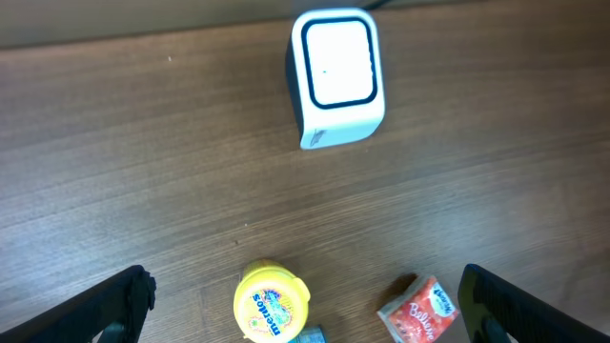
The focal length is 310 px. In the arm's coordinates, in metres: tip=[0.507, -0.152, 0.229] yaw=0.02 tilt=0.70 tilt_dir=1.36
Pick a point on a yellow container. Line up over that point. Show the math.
Yellow container: at (272, 293)
Going straight down, the gripper lands at: (261, 253)
Error right in the image ≈ 0.003 m
Error up in the image ≈ -0.025 m
Image right, in the arm's axes = (cos(yaw), sin(yaw)) = (cos(0.02), sin(0.02)) = (1.000, 0.020)
Image up, in the arm's axes = (-sin(yaw), cos(yaw)) = (-0.020, 1.000)
Move = error right × image right + error up × image up = 0.003 × (1.000, 0.020) + (-0.025) × (-0.020, 1.000) = (0.004, -0.025) m
Goal = tip + move = (0.507, -0.152) + (0.004, -0.025) = (0.511, -0.177) m
Length of the move = √(0.004² + (-0.025)²) = 0.025 m
Lined up already (within 0.02 m)? 0.025 ≥ 0.02, so no
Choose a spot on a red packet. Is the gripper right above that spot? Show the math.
Red packet: at (417, 315)
Going straight down, the gripper lands at: (261, 253)
Error right in the image ≈ 0.158 m
Error up in the image ≈ -0.061 m
Image right, in the arm's axes = (cos(yaw), sin(yaw)) = (cos(0.02), sin(0.02)) = (1.000, 0.020)
Image up, in the arm's axes = (-sin(yaw), cos(yaw)) = (-0.020, 1.000)
Move = error right × image right + error up × image up = 0.158 × (1.000, 0.020) + (-0.061) × (-0.020, 1.000) = (0.159, -0.058) m
Goal = tip + move = (0.507, -0.152) + (0.159, -0.058) = (0.666, -0.210) m
Length of the move = √(0.159² + (-0.058)²) = 0.169 m
Lined up (within 0.02 m)? 0.169 ≥ 0.02, so no
